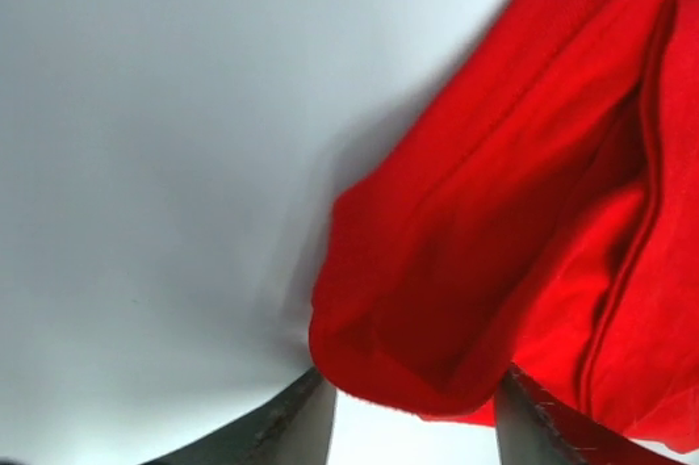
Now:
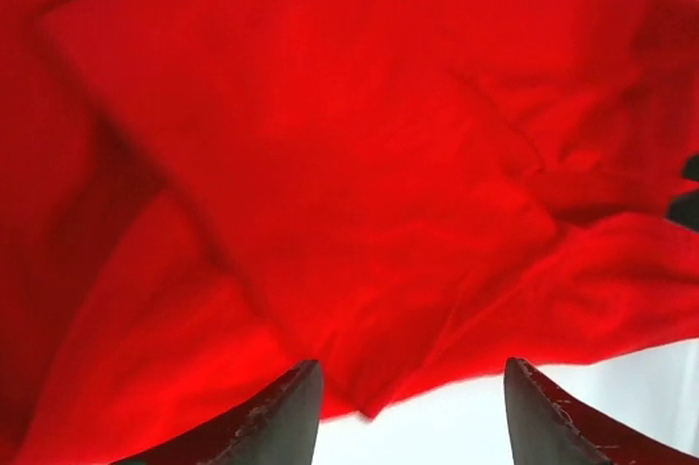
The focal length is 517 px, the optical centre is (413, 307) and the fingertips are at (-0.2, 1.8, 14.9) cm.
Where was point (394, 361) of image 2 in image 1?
[626, 407]
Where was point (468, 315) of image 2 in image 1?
[680, 387]
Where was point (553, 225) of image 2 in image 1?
out of view
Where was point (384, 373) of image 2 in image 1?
[625, 415]
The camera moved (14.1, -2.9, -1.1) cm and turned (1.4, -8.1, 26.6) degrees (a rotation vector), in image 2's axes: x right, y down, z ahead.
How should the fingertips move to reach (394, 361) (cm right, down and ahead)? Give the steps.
In image 1: (626, 407)
Lens distortion: small
Corrected for the turn = (626, 407) rotated by (-1.4, 8.1, -26.6) degrees = (744, 296)
Parallax in x = 744 - 394 = 350 px
Pixels from centre = 744 - 413 = 331 px
Depth = (focal length × move right - pixels from centre × move ahead) / parallax = (517 × 14.1 - 331 × (-1.1)) / 350 = (7289.7 - (-364.1)) / 350 = 7653.8 / 350 = 21.9 cm
Right of the camera = (x - centre x) × depth / focal length = (394 - 413) × 21.9 / 517 = -0.8 cm
Down from the camera = (y - centre y) × depth / focal length = (361 - 307) × 21.9 / 517 = 2.3 cm
Offset = (right, down, depth) - fingertips = (-0.8, 2.3, 21.9) - (-0.2, 1.8, 14.9) = (-0.6, 0.5, 7.0) cm
Would closing now pinch that exact spot? no
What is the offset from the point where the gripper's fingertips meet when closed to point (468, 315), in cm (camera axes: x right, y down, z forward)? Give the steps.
In image 1: (680, 387)
Lens distortion: small
Corrected for the turn = (680, 387) rotated by (-1.4, 8.1, -26.6) degrees = (790, 249)
Parallax in x = 790 - 468 = 322 px
Pixels from centre = 790 - 413 = 377 px
Depth = (focal length × move right - pixels from centre × move ahead) / parallax = (517 × 14.1 - 377 × (-1.1)) / 322 = (7289.7 - (-414.7)) / 322 = 7704.4 / 322 = 23.9 cm
Right of the camera = (x - centre x) × depth / focal length = (468 - 413) × 23.9 / 517 = 2.5 cm
Down from the camera = (y - centre y) × depth / focal length = (315 - 307) × 23.9 / 517 = 0.4 cm
Offset = (right, down, depth) - fingertips = (2.5, 0.4, 23.9) - (-0.2, 1.8, 14.9) = (2.7, -1.4, 9.0) cm
Would closing now pinch that exact spot? no
